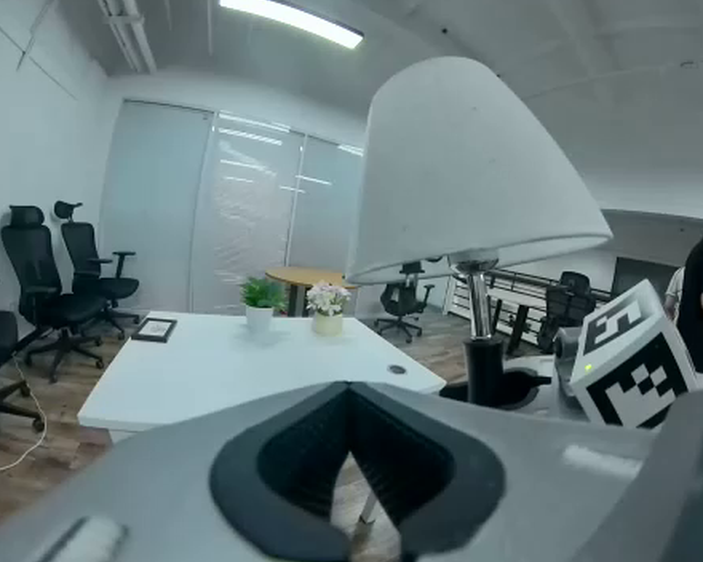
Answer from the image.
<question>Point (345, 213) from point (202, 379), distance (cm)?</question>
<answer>270 centimetres</answer>
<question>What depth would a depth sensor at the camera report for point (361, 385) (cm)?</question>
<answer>10 centimetres</answer>
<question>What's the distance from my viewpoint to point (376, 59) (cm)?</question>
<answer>236 centimetres</answer>
